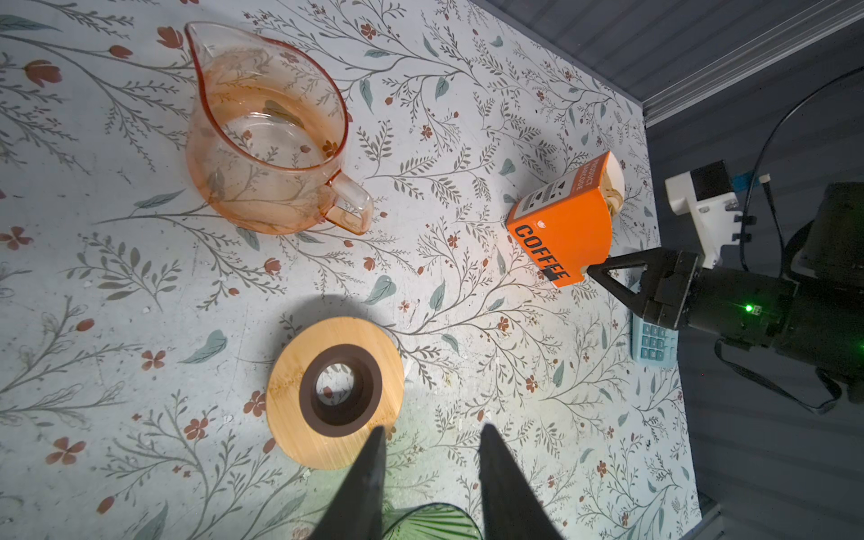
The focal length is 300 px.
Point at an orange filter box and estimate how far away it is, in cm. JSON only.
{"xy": [559, 222], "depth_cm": 32.0}
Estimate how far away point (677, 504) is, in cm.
47.1
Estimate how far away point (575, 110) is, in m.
0.484
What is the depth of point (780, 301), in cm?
23.5
